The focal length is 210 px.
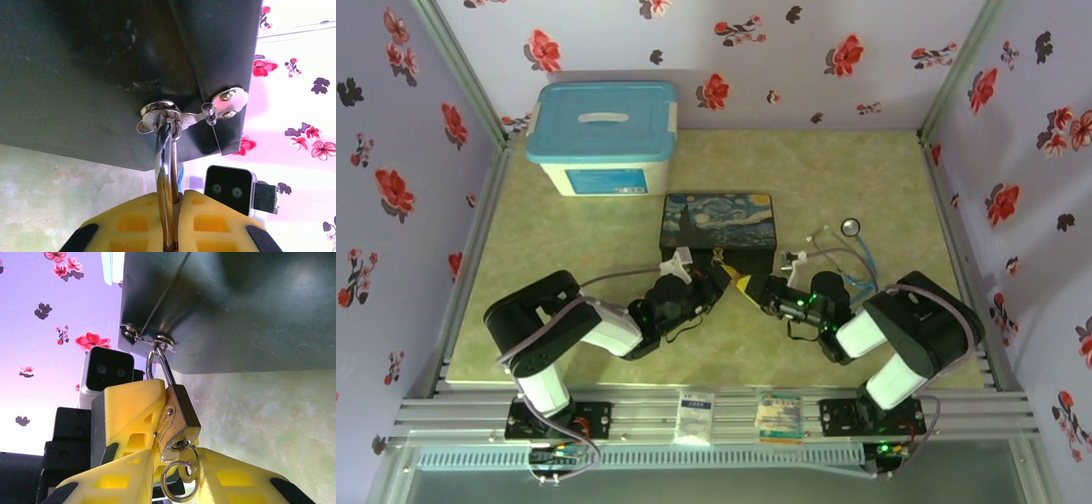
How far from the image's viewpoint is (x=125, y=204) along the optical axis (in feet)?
0.253

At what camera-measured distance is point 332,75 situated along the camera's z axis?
63.2 cm

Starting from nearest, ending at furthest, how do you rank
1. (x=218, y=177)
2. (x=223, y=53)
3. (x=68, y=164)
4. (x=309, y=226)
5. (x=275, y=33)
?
(x=223, y=53) < (x=68, y=164) < (x=218, y=177) < (x=309, y=226) < (x=275, y=33)

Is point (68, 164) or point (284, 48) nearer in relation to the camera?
point (68, 164)

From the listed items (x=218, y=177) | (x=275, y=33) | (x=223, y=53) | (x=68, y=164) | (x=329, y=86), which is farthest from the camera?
(x=275, y=33)

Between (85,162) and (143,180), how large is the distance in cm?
13.0

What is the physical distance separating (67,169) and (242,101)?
0.142m

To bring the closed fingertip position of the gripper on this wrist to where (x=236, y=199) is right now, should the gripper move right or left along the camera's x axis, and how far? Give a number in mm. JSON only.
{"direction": "right", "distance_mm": 59}

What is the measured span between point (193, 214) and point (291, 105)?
69.5cm

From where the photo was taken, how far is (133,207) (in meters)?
0.074

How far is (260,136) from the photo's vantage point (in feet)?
2.119

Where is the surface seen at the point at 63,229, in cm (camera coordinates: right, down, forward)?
(-7.8, 7.7, 15.1)

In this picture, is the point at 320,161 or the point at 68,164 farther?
the point at 320,161

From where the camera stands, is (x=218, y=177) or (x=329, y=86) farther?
(x=329, y=86)

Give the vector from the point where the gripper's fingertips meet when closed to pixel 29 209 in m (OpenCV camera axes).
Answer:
(-0.087, 0.022, 0.031)

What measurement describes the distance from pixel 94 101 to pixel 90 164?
0.441ft

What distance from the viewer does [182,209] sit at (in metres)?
0.072

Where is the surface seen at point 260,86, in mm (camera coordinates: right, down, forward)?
(309, -130, 685)

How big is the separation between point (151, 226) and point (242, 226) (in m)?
0.027

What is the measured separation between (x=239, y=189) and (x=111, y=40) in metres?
0.174

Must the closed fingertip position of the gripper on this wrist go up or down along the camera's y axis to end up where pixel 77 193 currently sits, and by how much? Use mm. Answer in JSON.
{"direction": "down", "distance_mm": 25}

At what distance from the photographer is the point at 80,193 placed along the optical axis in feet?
0.554

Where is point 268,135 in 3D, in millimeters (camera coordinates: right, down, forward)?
(314, 31, 641)

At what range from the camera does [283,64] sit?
68.1cm

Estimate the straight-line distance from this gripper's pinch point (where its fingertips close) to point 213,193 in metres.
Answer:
0.109

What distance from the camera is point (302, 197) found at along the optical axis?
57.4cm

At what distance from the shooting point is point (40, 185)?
13.4cm
